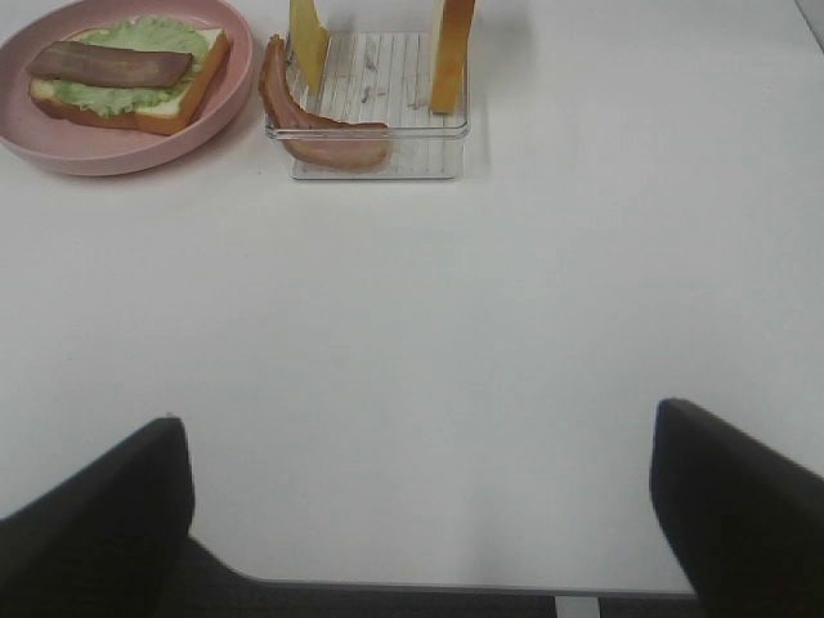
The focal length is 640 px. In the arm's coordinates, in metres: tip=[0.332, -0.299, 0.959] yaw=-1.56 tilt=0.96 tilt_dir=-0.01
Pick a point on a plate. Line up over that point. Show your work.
Plate: pixel (61, 147)
Spot straight below the gripper: (393, 614)
Offset right in the picture ≈ -0.237 m
Offset up in the picture ≈ 0.304 m
Picture right, in the arm's axes = (cos(yaw), sin(yaw)) = (cos(-1.56), sin(-1.56)) = (0.011, -1.000)
Picture up, in the arm's axes = (-sin(yaw), cos(yaw)) = (1.000, 0.011)
Move = offset right · picture right + offset up · picture up = -0.237 · (0.011, -1.000) + 0.304 · (1.000, 0.011) = (0.301, 0.240) m
New position = tip + move = (0.332, -0.299) + (0.301, 0.240) = (0.633, -0.059) m
Distance to move = √(0.301² + 0.240²) = 0.385 m
Lined up before the move (within 0.02 m)? 0.385 ≥ 0.02, so no
